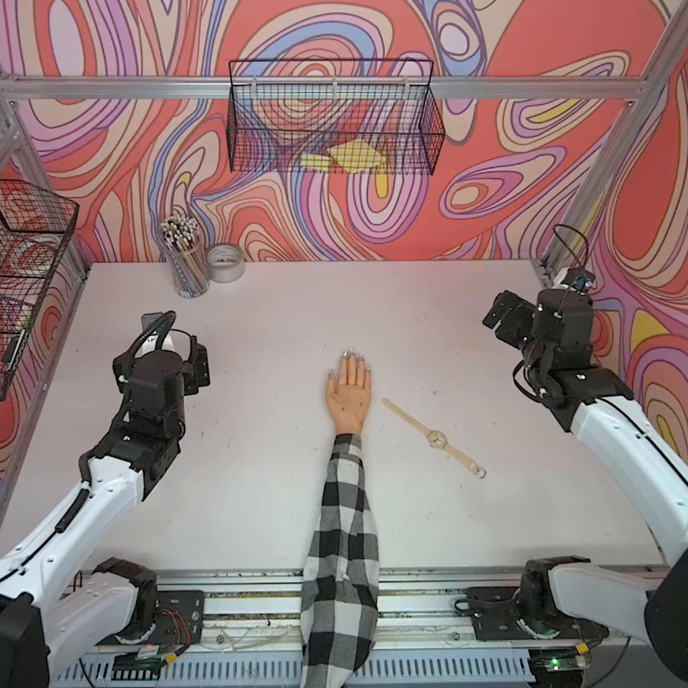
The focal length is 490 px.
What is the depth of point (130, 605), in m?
0.63
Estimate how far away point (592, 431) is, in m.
0.55
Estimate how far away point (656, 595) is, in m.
0.44
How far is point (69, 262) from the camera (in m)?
1.22
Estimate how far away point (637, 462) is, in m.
0.49
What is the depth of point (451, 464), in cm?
91.3
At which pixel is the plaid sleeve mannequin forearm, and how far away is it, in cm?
(340, 580), 74.6 cm
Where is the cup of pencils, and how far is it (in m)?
(185, 245), 1.041 m
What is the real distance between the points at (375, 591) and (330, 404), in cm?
32.1
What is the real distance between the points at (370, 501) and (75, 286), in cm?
87.8
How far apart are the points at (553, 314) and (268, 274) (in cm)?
72.3
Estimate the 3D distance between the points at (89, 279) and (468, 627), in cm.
105.8
